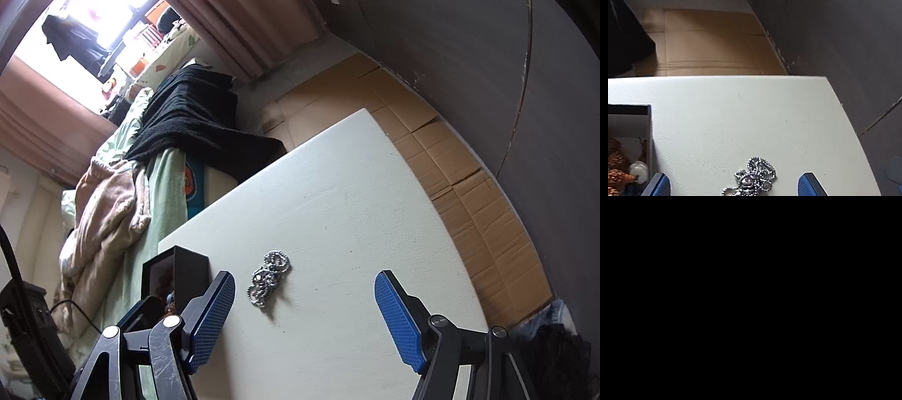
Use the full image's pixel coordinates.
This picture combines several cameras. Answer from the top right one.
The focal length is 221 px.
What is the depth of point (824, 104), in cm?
31.8
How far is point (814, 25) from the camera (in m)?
0.82
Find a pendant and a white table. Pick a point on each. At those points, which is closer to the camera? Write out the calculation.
Pendant: pixel (749, 188), depth ≈ 21.5 cm
White table: pixel (731, 119), depth ≈ 26.3 cm
Compare the depths: 21.5 < 26.3
Closer: pendant
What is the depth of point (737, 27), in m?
1.16
